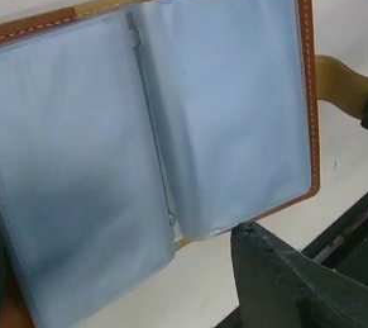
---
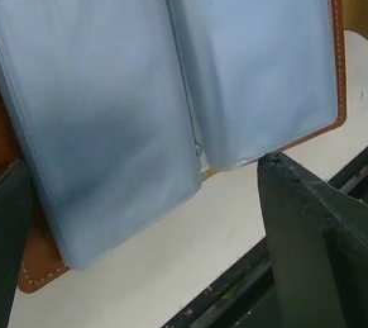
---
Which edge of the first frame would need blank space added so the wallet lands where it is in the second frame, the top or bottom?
bottom

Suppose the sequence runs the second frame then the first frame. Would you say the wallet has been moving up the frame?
no

